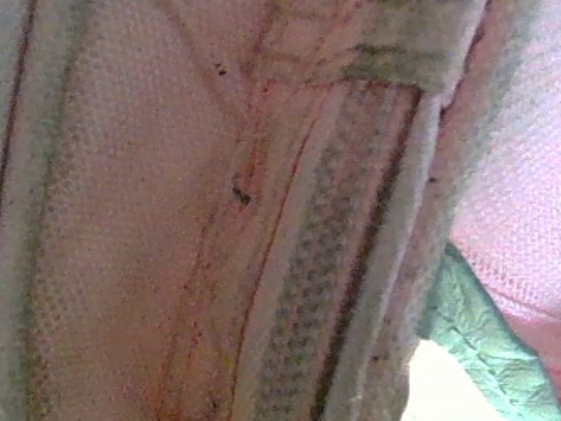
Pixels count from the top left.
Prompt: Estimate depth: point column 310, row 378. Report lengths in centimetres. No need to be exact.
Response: Roughly 7 centimeters.

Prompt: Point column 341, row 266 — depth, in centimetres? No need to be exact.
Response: I'd estimate 7 centimeters.

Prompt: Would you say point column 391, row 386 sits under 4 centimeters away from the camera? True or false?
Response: false

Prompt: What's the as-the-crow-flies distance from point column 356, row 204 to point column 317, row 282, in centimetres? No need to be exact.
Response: They're about 1 centimeter apart.

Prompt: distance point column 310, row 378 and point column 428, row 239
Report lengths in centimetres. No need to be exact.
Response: roughly 2 centimeters

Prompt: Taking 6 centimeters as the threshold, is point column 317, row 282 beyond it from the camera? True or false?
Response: true

